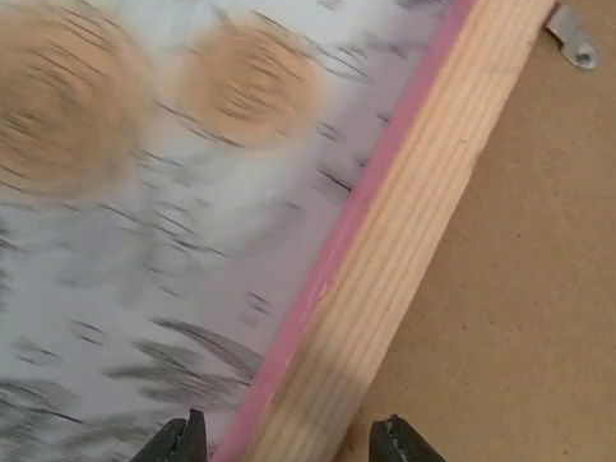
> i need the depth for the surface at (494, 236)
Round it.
0.12 m
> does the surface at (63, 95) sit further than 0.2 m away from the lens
No
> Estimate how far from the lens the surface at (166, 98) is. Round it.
0.11 m
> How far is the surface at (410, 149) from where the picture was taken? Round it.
0.11 m
